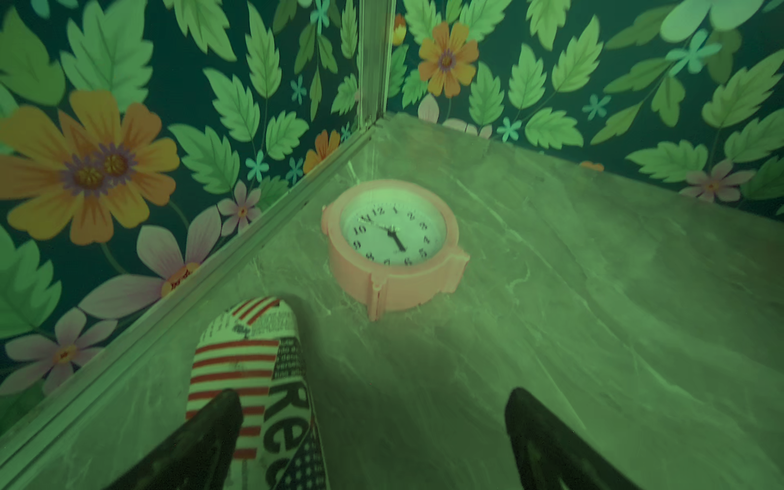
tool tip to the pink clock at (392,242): 13.2 centimetres.
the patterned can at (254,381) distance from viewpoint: 13.8 centimetres.
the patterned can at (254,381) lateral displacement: Left: 6.3 centimetres.
